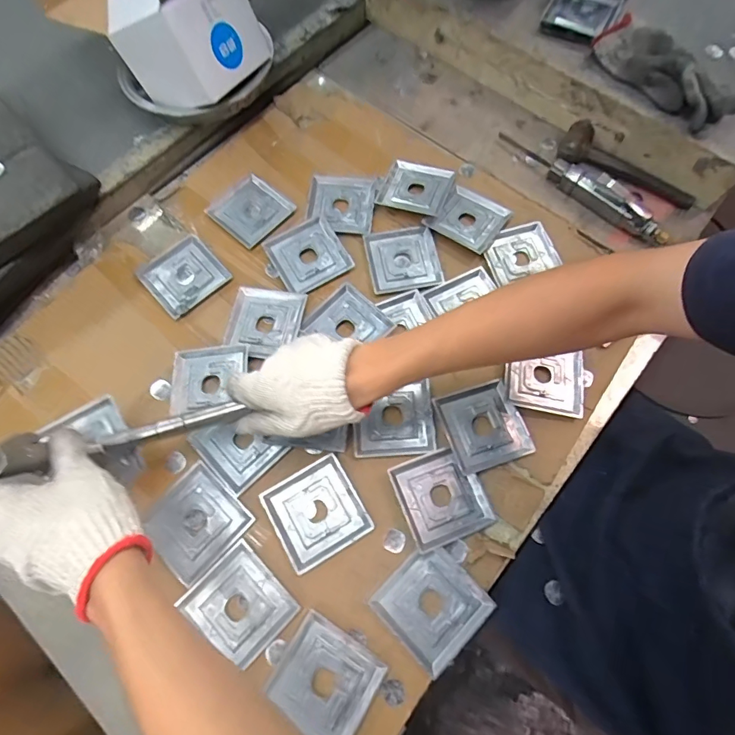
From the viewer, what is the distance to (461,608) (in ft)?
1.39

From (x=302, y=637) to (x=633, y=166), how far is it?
2.304 feet

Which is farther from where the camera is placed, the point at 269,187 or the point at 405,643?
the point at 269,187

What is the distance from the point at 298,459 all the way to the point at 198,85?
0.48 metres

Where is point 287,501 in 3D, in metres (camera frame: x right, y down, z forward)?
(-0.085, 0.142, 0.460)

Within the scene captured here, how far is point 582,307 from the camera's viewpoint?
0.34 metres

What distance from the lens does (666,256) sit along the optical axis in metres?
0.31

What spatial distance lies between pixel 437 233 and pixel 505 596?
0.43 m

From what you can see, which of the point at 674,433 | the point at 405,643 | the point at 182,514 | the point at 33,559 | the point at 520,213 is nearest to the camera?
the point at 33,559

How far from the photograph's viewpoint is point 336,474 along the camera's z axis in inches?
18.37

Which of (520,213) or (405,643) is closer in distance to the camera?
(405,643)

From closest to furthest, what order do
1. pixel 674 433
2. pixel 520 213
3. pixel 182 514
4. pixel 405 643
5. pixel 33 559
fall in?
pixel 33 559 → pixel 405 643 → pixel 182 514 → pixel 674 433 → pixel 520 213

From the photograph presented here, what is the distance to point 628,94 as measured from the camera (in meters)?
0.54

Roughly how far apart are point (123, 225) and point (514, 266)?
52.7 centimetres

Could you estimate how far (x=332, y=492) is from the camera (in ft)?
1.52

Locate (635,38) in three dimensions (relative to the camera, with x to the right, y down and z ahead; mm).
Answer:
(332, -406, 533)

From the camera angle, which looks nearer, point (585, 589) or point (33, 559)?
point (33, 559)

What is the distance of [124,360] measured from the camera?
52.1cm

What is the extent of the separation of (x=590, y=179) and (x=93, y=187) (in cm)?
63.8

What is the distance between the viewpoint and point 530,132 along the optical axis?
2.054ft

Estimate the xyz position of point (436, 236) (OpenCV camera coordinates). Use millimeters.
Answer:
(89, -169, 557)

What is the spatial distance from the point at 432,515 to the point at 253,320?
1.001ft

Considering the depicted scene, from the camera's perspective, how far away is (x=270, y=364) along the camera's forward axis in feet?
1.33
